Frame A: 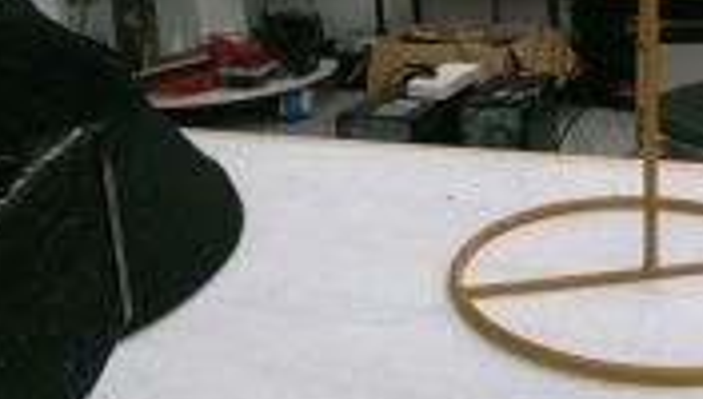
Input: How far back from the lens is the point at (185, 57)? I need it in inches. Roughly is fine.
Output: 124 inches
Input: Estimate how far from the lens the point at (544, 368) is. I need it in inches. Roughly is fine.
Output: 12 inches
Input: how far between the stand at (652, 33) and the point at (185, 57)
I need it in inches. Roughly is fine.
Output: 116 inches
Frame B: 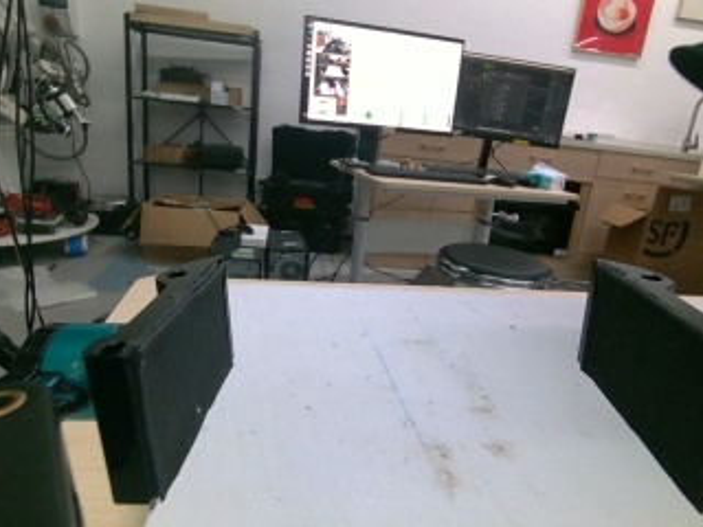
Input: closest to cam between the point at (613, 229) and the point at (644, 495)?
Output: the point at (644, 495)
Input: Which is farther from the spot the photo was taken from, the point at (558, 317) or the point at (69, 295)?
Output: the point at (69, 295)
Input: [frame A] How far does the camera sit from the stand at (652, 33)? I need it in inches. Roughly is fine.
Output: 12 inches
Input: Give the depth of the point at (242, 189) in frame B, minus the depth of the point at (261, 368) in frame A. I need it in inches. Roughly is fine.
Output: 115 inches
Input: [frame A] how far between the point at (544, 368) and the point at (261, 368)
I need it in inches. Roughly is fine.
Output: 4 inches
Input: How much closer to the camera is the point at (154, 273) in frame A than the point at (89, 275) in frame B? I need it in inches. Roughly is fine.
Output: 73 inches
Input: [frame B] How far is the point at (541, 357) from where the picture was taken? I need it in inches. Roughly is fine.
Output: 15 inches
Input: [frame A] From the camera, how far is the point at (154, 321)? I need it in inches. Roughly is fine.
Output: 14 inches
